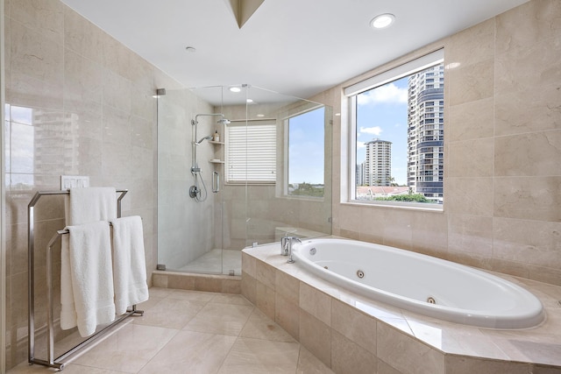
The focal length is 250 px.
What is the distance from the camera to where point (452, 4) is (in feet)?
5.31

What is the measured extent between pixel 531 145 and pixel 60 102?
3031 mm

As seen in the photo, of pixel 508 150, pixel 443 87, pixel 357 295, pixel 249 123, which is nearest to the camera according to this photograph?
pixel 357 295

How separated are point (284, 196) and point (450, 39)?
80.0 inches

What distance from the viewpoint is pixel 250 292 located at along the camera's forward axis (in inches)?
87.8

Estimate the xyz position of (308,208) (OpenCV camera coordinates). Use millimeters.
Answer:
(326, 249, 2965)

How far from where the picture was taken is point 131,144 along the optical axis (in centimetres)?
225

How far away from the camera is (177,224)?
9.07ft

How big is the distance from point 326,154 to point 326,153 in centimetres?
1

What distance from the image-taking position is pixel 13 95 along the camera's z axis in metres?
1.38

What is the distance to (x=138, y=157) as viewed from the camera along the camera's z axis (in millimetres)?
2348

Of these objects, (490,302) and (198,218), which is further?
(198,218)

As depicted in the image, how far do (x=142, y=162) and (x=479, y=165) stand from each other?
2.82 m

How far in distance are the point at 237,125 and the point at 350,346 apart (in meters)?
2.24

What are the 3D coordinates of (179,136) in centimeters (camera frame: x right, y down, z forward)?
(-109, -55, 271)

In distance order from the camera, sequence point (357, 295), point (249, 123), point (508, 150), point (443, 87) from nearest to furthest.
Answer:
point (357, 295)
point (508, 150)
point (443, 87)
point (249, 123)

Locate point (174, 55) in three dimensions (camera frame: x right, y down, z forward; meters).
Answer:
(-0.97, -1.21, 2.31)

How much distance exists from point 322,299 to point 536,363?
0.87 meters

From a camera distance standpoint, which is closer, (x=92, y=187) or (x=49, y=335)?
(x=49, y=335)

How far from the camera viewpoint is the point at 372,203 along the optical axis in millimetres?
2727

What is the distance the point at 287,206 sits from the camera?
291 centimetres

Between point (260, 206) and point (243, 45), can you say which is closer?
point (243, 45)

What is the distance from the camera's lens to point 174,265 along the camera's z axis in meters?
2.64
